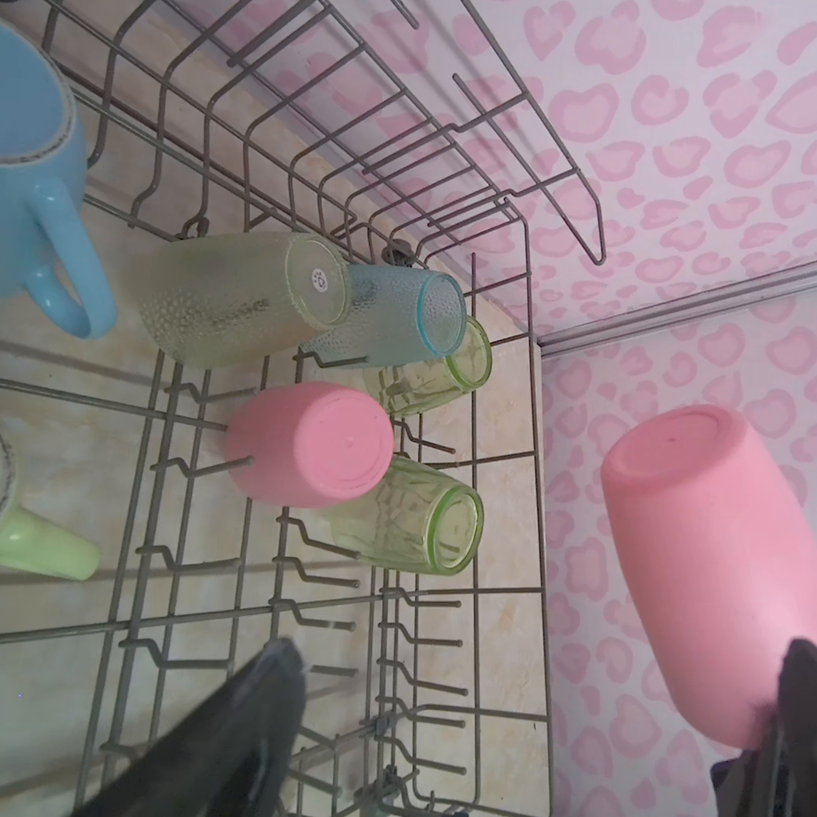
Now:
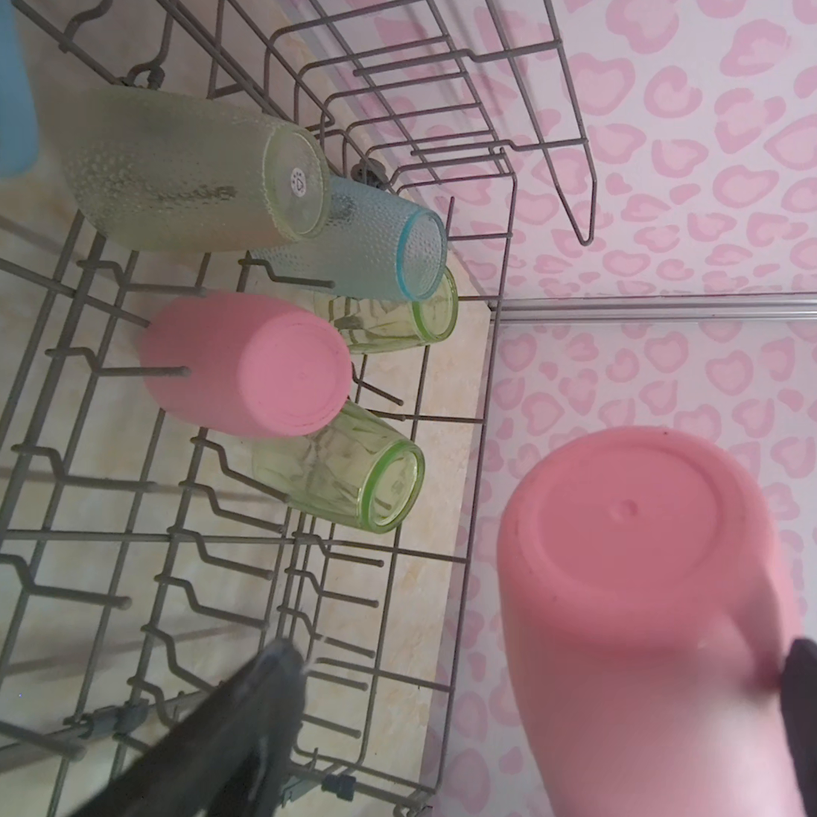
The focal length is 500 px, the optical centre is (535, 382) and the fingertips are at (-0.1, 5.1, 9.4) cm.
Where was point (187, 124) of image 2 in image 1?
[226, 258]
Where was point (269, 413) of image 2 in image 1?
[325, 482]
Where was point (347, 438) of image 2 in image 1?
[407, 492]
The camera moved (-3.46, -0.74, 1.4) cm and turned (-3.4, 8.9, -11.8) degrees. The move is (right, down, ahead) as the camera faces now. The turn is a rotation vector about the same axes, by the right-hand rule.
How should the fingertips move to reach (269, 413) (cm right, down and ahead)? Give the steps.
In image 1: (325, 482)
Lens distortion: small
Without the rotation = (325, 482) rotated by (3.4, -8.9, 11.8) degrees = (214, 402)
Shift in x = 214 − 269 = -55 px
Pixels from centre = 214 − 535 = -321 px
Depth = (focal length × move right − pixels from centre × move ahead) ÷ shift = (500 × (-3.46) − (-321) × 1.4) ÷ (-55) = (-1730 − (-449.4)) ÷ (-55) = -1280.6 ÷ (-55) = 23.3 cm
Right of the camera = (x − centre x) × depth ÷ focal length = (269 − 535) × 23.3 ÷ 500 = -12.4 cm
Down from the camera = (y − centre y) × depth ÷ focal length = (413 − 382) × 23.3 ÷ 500 = 1.4 cm
From the fingertips = (right, down, depth) − fingertips = (-12.4, 1.4, 23.3) − (-0.1, 5.1, 9.4) = (-12.3, -3.7, 13.9) cm
Would closing now pinch that exact spot? no
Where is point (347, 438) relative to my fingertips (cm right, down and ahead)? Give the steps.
In image 1: (407, 492)
Lens distortion: small
Without the rotation = (407, 492) rotated by (3.4, -8.9, 11.8) degrees = (304, 429)
Shift in x = 304 − 347 = -43 px
Pixels from centre = 304 − 535 = -231 px
Depth = (focal length × move right − pixels from centre × move ahead) ÷ shift = (500 × (-3.46) − (-231) × 1.4) ÷ (-43) = (-1730 − (-323.4)) ÷ (-43) = -1406.6 ÷ (-43) = 32.7 cm
Right of the camera ≈ -12.4 cm
Down from the camera ≈ 3.4 cm
From the fingertips = (right, down, depth) − fingertips = (-12.4, 3.4, 32.7) − (-0.1, 5.1, 9.4) = (-12.3, -1.7, 23.3) cm
Would closing now pinch that exact spot? no
